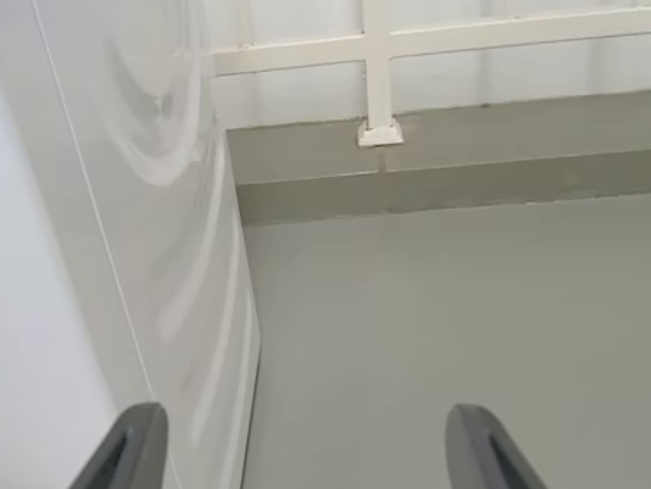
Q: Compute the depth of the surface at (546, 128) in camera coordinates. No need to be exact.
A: 126 centimeters
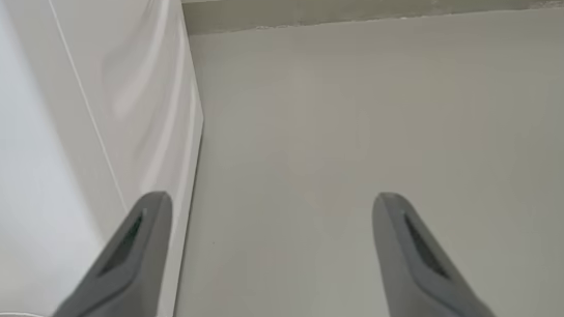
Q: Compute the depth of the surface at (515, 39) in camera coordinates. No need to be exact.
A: 101 centimeters
